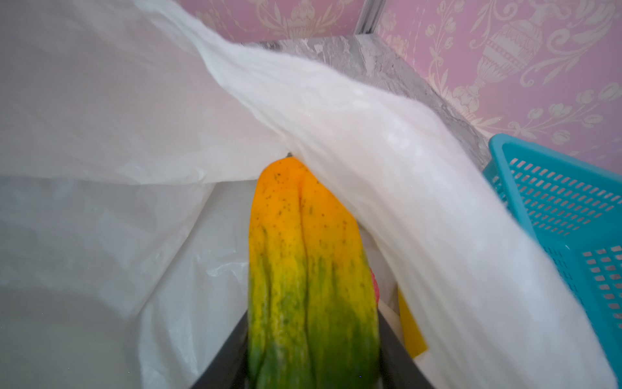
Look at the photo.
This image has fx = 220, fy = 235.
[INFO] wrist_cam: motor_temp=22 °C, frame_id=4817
1. Okay, the orange-green mango located at <303, 236> versus pixel <329, 14>: which one's closer to the camera?
the orange-green mango located at <303, 236>
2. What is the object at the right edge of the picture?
It is a plastic basket with small holes in its sides.
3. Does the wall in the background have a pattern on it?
Yes, the wall has a decorative pattern.
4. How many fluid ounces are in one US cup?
There are 8 US fluid ounces in one US cup.
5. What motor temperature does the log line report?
22 °C
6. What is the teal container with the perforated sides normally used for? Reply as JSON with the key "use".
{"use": "holding and carrying items"}
